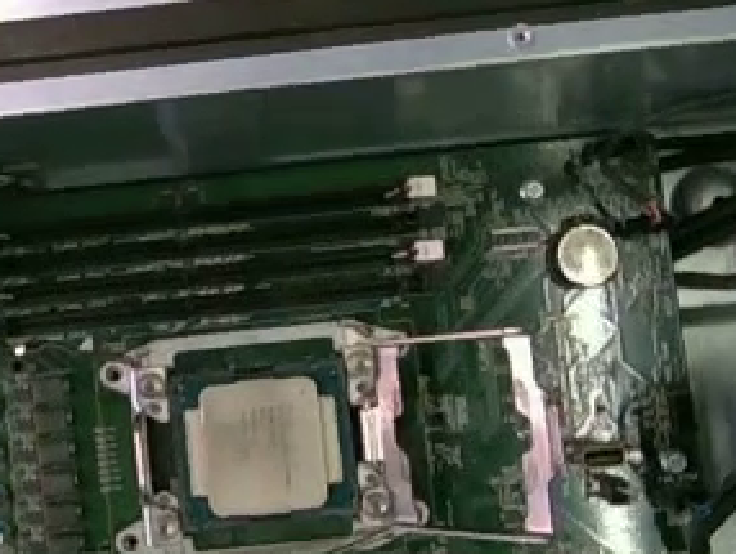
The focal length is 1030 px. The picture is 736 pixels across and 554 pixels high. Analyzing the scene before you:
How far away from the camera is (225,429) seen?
329 millimetres

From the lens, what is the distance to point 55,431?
324 mm

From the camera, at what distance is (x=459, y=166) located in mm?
353

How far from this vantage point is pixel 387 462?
1.101 ft

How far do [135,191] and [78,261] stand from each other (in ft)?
0.10

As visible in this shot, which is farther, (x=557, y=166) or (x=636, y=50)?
(x=557, y=166)

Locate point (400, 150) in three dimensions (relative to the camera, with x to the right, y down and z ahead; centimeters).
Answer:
(1.0, -4.2, 34.5)

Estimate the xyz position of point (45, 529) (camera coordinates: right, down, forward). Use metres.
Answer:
(-0.106, 0.083, 0.324)

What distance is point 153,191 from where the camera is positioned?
1.108ft

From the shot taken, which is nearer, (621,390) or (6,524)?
(6,524)

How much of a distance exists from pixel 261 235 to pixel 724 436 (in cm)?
17.5

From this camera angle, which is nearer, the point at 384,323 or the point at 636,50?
the point at 636,50

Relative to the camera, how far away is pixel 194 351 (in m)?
0.34

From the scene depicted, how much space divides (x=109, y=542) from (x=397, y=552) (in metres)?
0.10

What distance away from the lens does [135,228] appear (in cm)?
33.6

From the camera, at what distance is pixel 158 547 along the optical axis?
0.33 m

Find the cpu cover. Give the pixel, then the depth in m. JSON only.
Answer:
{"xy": [536, 413], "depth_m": 0.350}

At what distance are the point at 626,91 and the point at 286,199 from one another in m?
0.11
